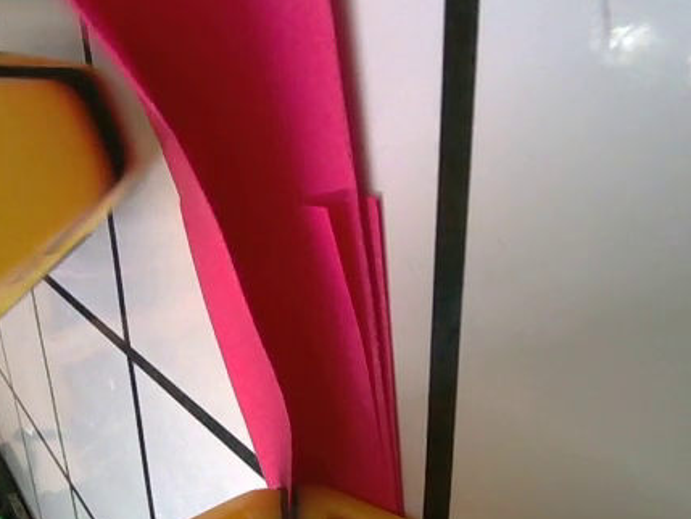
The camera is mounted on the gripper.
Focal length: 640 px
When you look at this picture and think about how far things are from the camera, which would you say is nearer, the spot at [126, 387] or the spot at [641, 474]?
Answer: the spot at [641, 474]
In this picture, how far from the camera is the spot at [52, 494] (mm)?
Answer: 301 mm
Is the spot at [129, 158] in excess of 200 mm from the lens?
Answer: no
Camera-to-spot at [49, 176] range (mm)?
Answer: 73 mm
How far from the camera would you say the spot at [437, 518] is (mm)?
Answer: 77 mm
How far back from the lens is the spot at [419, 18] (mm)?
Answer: 63 mm
